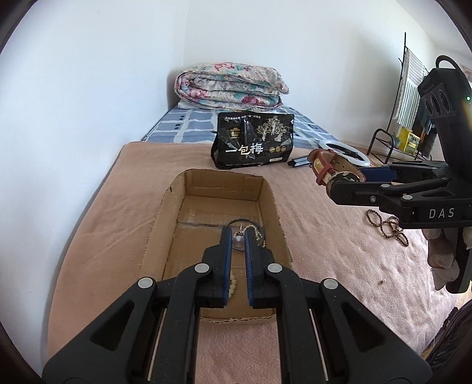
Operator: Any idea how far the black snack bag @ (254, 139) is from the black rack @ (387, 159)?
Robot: 188.8 centimetres or so.
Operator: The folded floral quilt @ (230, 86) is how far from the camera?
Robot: Around 103.4 centimetres.
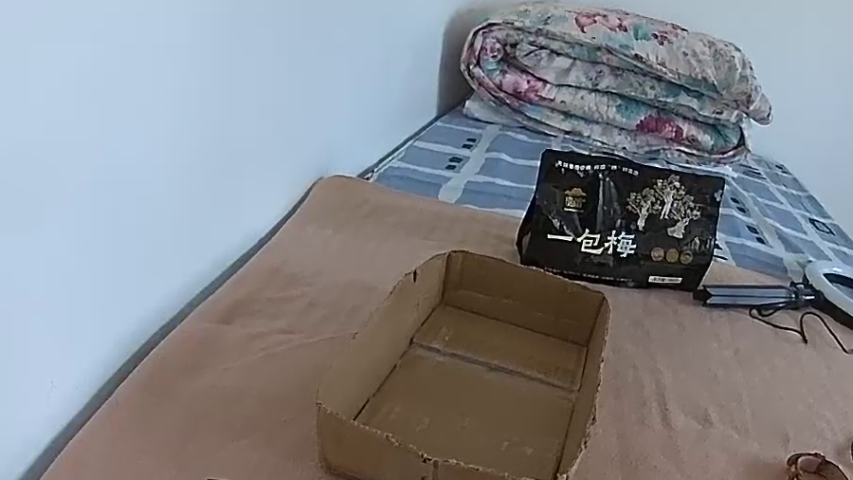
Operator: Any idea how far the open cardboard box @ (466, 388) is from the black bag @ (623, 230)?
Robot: 30.5 centimetres or so.
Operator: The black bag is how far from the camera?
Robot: Around 67.4 centimetres.
